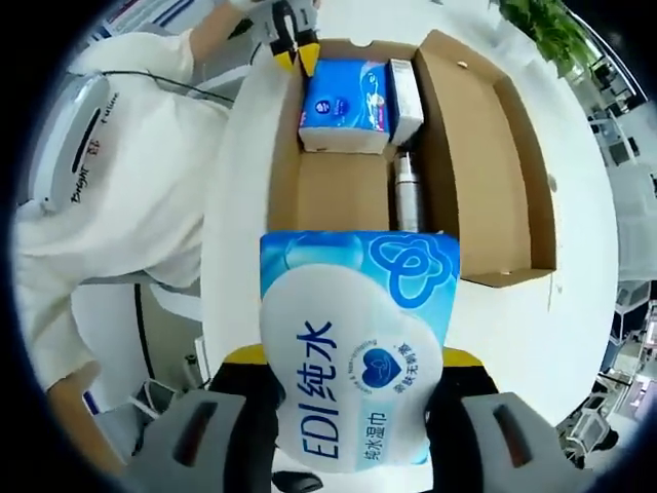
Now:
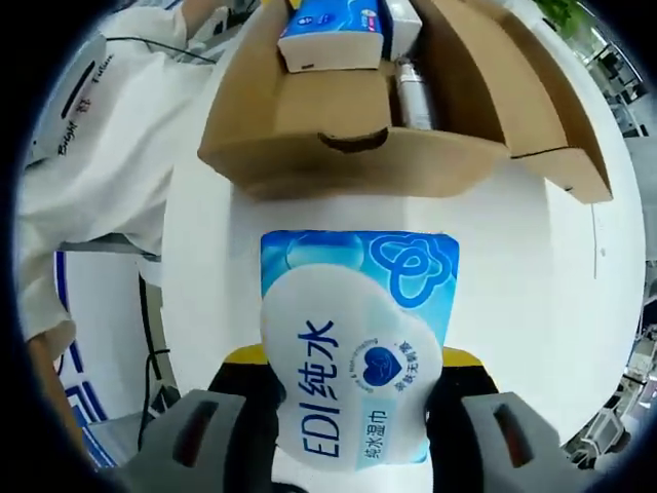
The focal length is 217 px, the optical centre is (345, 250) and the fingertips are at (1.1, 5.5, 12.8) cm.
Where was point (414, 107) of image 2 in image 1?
[407, 210]
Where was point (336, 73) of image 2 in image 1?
[345, 158]
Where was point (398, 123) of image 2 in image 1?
[393, 218]
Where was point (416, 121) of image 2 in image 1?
[407, 223]
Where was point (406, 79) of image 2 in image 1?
[403, 179]
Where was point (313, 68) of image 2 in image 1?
[326, 150]
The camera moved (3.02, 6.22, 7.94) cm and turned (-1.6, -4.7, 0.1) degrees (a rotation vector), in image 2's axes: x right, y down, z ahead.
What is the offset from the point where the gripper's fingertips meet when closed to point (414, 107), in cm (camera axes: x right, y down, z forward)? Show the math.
In image 1: (407, 210)
Lens distortion: too large to triangulate
Estimated depth ≈ 13.5 cm
Right of the camera ≈ 5.3 cm
Down from the camera ≈ -11.1 cm
From the fingertips = (right, down, depth) − fingertips = (5.3, -11.1, 13.5) − (1.1, 5.5, 12.8) = (4.2, -16.6, 0.7) cm
Would the fingertips close on that exact spot? no
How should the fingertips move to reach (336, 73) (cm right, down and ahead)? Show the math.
In image 1: (345, 158)
Lens distortion: too large to triangulate
Estimated depth ≈ 17.1 cm
Right of the camera ≈ -1.0 cm
Down from the camera ≈ -18.7 cm
From the fingertips = (right, down, depth) − fingertips = (-1.0, -18.7, 17.1) − (1.1, 5.5, 12.8) = (-2.1, -24.2, 4.3) cm
Would the fingertips close on that exact spot? no
